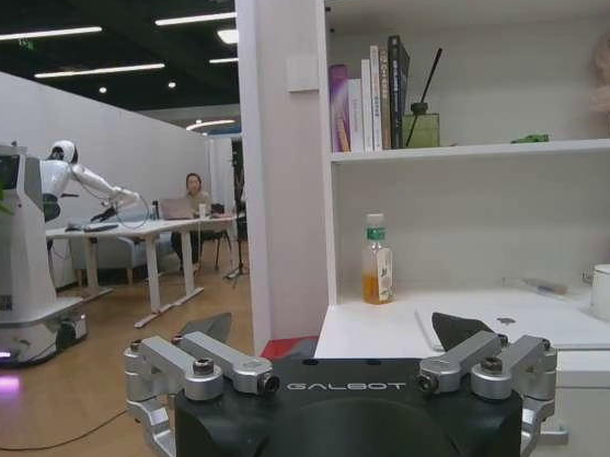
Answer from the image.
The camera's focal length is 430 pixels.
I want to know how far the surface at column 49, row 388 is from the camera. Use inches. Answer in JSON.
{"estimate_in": 92.1}
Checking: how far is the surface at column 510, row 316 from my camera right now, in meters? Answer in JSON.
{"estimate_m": 0.807}
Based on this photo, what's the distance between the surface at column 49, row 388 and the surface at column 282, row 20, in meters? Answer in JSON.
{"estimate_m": 2.271}
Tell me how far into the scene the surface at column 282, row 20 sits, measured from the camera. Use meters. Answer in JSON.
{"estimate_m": 1.174}
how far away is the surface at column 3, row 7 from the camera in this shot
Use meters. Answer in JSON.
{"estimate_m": 6.053}
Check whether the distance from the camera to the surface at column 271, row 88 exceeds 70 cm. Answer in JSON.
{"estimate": true}
